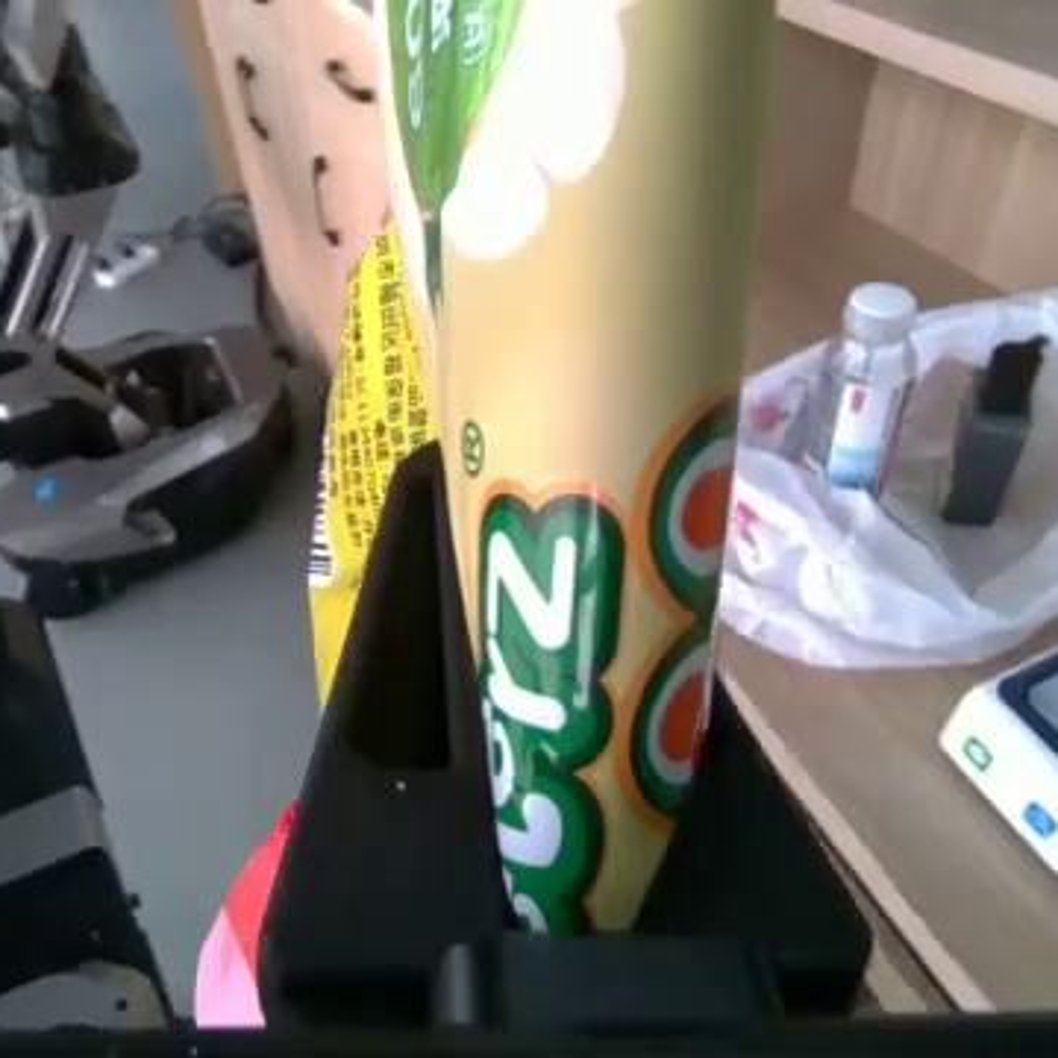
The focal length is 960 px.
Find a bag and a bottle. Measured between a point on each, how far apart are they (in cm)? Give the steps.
Bag: pixel (868, 586), depth: about 55.2 cm
Bottle: pixel (868, 368), depth: about 57.2 cm
Offset in the image plane: about 13.0 cm
Depth offset = 57.2 - 55.2 = 2.0 cm
Straight-line distance = sqrt(offset in the image plane^2 + depth offset^2) = sqrt(13.0^2 + 2.0^2) = 13.2 cm
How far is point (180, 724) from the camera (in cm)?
150.5
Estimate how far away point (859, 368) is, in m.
0.573
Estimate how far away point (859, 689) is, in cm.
60.0
